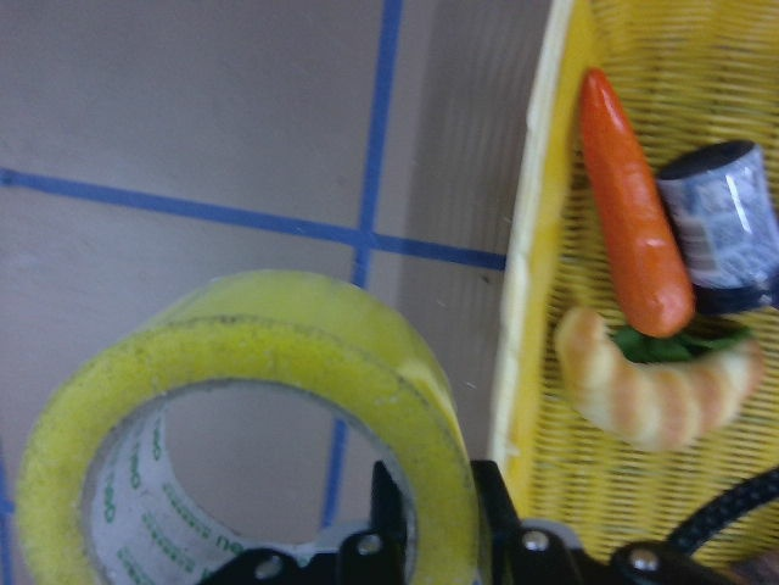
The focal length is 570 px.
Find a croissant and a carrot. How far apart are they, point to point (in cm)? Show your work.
Croissant: pixel (659, 407), depth ≈ 31.9 cm
Carrot: pixel (653, 287), depth ≈ 30.1 cm
Gap across the image ≈ 6.9 cm
Depth gap = 31.9 - 30.1 = 1.8 cm
Straight-line distance = √(gap across the image² + depth gap²) = √(6.9² + 1.8²) = 7.1 cm
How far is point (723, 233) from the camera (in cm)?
28.3
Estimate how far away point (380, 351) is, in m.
0.13
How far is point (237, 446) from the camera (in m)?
0.39
